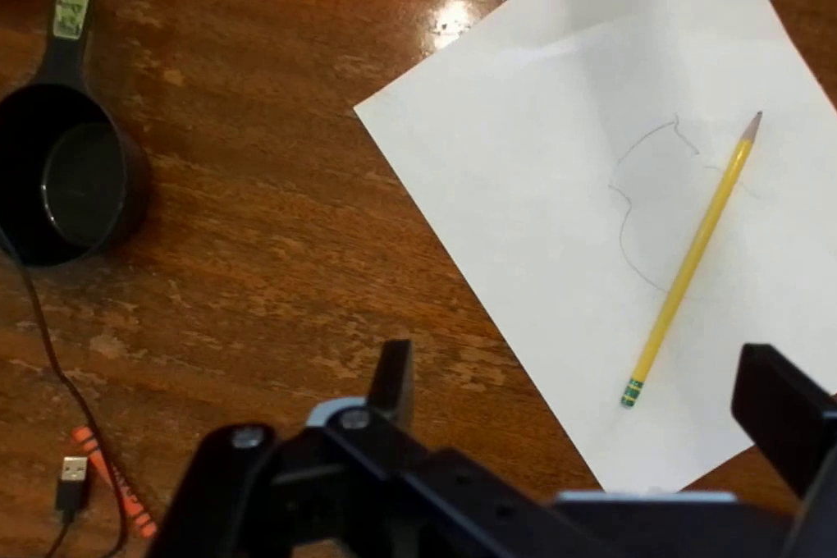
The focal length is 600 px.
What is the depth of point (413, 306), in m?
0.341
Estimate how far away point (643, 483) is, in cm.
34.1
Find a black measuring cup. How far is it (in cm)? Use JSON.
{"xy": [89, 184], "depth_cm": 34.2}
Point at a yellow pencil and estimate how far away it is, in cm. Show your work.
Pixel: (692, 253)
Opposite edges: (624, 406), (759, 112)
Size in the image = sqrt((759 - 624)^2 + (406 - 112)^2) = 324 px
True size: about 17.7 cm
Distance from the camera = focal length * true size / size in the image = 600 * 17.7 / 324 = 32.8 cm
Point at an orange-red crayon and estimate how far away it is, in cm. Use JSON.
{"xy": [134, 509], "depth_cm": 34.9}
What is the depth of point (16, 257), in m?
0.313
